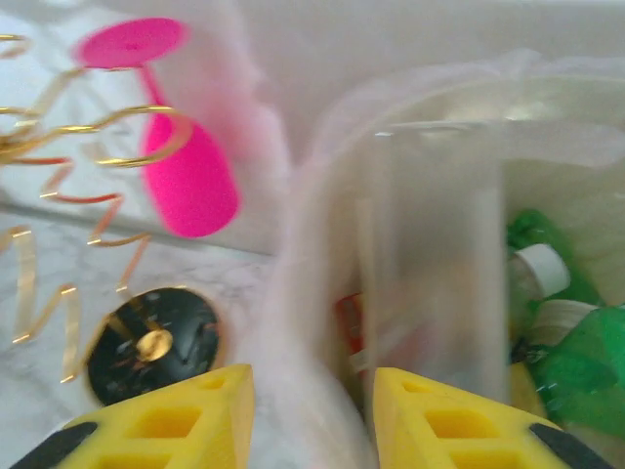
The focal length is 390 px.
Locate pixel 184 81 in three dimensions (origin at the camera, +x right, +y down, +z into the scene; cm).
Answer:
(-11.7, -14.2, 34.8)

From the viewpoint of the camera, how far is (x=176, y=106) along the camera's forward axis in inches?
14.68

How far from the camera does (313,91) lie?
32.2cm

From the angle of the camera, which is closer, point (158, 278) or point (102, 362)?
point (102, 362)

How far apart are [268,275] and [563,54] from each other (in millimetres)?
377

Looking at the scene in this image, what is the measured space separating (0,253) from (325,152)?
60.3 cm

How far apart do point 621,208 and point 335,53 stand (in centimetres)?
21.8

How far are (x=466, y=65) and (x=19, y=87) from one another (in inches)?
17.89

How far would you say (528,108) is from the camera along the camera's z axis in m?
0.213

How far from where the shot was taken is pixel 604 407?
0.163 m

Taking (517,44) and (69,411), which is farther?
(69,411)

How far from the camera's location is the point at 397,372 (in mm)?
85

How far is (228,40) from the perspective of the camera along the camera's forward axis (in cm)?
30.6

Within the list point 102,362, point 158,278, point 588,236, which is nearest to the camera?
point 588,236

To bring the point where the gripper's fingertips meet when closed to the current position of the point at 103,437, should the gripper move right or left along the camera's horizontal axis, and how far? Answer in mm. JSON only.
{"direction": "left", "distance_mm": 34}

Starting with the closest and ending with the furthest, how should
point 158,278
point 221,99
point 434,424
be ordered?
point 434,424, point 221,99, point 158,278

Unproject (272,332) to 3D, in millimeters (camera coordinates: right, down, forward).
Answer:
(-13, 30, 123)

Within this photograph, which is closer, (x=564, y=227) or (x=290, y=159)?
(x=564, y=227)

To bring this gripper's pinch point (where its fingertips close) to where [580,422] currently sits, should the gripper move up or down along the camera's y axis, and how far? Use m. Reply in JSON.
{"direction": "down", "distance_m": 0.045}

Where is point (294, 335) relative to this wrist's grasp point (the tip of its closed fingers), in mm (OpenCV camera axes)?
(-6, -5, 31)

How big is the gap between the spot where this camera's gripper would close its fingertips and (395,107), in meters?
0.151

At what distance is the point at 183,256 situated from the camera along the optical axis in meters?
0.532

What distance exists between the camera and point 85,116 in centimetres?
42.1

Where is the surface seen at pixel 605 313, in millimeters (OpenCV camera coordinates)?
(140, 36, 181)

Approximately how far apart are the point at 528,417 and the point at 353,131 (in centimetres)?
14.5

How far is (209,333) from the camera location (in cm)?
43.1

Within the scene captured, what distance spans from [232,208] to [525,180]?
0.249 metres
